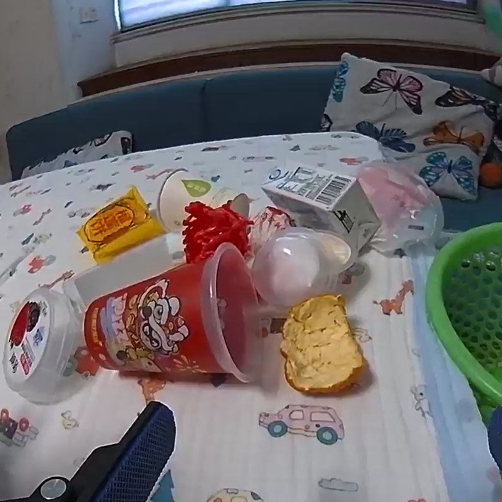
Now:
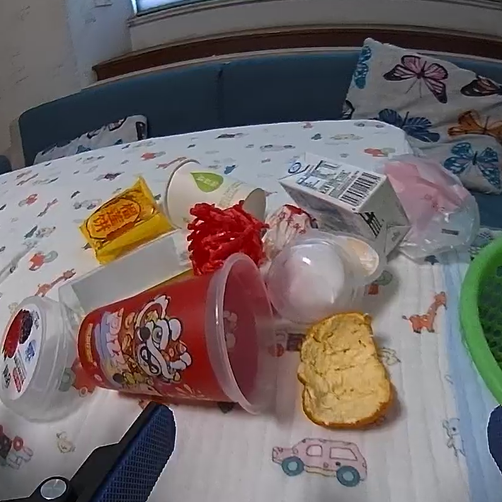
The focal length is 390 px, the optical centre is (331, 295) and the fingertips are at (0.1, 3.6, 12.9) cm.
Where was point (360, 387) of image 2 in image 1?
[336, 360]
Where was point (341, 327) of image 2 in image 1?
[318, 308]
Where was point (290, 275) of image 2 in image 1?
[272, 265]
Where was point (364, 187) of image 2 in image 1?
[337, 188]
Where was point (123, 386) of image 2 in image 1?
[125, 363]
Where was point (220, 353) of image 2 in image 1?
[214, 327]
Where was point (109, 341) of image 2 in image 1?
[114, 321]
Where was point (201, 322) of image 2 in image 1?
[197, 300]
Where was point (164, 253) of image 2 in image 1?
[158, 252]
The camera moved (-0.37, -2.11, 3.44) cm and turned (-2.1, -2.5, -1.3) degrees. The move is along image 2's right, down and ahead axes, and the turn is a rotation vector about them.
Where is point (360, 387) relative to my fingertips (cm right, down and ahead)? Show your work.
In image 1: (336, 360)
Lens distortion: small
With the camera's turn undone = (336, 360) rotated by (2.1, 2.5, 1.3) degrees = (352, 346)
Disparity in y = 346 − 387 = -41 px
Pixels from centre = 346 − 295 = 51 px
Depth = (focal length × move down − pixels from centre × move ahead) / disparity = (390 × (-2.11) − 51 × 3.44) / (-41) = (-822.9 − 175.44) / (-41) = -998.34 / (-41) = 24.3 cm
Right of the camera ≈ 1.8 cm
Down from the camera ≈ 5.9 cm
From the fingertips = (right, down, depth) − fingertips = (1.8, 5.9, 24.3) − (0.1, 3.6, 12.9) = (1.7, 2.3, 11.4) cm
Would closing now pinch that exact spot? no
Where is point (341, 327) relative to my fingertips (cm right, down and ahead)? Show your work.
In image 1: (318, 308)
Lens distortion: small
With the camera's turn undone = (318, 308) rotated by (2.1, 2.5, 1.3) degrees = (335, 294)
Disparity in y = 294 − 327 = -33 px
Pixels from centre = 294 − 295 = -1 px
Depth = (focal length × move down − pixels from centre × move ahead) / disparity = (390 × (-2.11) − (-1) × 3.44) / (-33) = (-822.9 − (-3.44)) / (-33) = -819.46 / (-33) = 24.8 cm
Right of the camera = (x − centre x) × depth / focal length = (341 − 331) × 24.8 / 390 = 0.6 cm
Down from the camera = (y − centre y) × depth / focal length = (327 − 295) × 24.8 / 390 = 2.0 cm
From the fingertips = (right, down, depth) − fingertips = (0.6, 2.0, 24.8) − (0.1, 3.6, 12.9) = (0.5, -1.6, 11.9) cm
Would closing now pinch that exact spot? no
